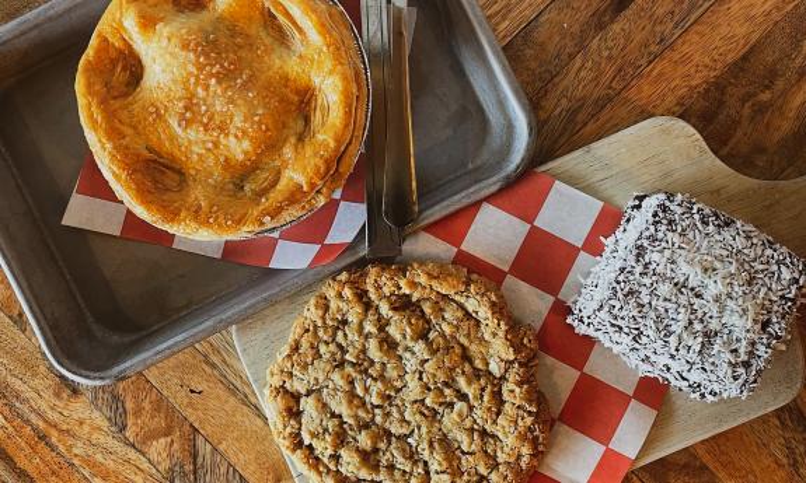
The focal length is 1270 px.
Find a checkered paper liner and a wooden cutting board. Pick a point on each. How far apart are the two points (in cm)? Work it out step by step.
Checkered paper liner: pixel (538, 297), depth: about 54.8 cm
Wooden cutting board: pixel (616, 185), depth: about 54.9 cm
Offset across the image: about 5.9 cm
Depth offset = 54.9 - 54.8 = 0.1 cm
Straight-line distance = sqrt(offset across the image^2 + depth offset^2) = sqrt(5.9^2 + 0.1^2) = 5.9 cm
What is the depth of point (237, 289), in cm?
56.0
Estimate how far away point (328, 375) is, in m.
0.536
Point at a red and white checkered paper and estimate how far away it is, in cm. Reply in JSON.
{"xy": [253, 251], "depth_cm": 55.5}
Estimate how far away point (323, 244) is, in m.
0.548
